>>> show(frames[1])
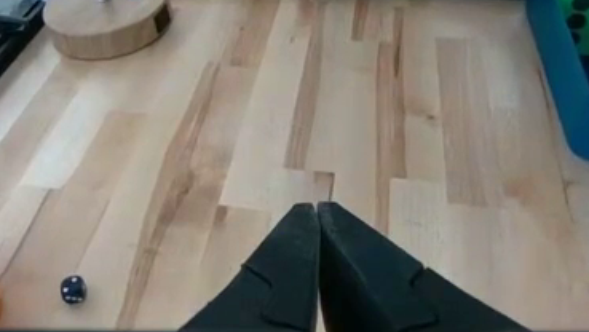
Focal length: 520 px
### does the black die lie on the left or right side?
left

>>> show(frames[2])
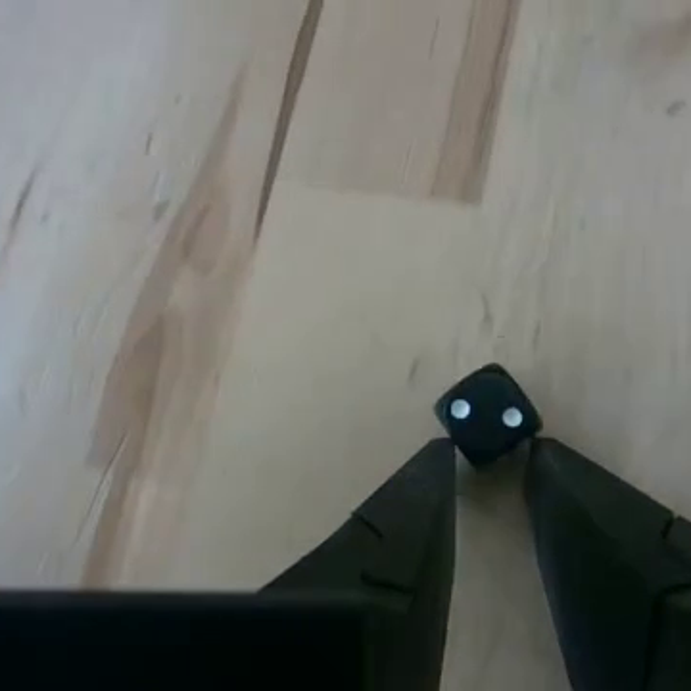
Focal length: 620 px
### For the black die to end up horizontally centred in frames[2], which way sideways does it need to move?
left

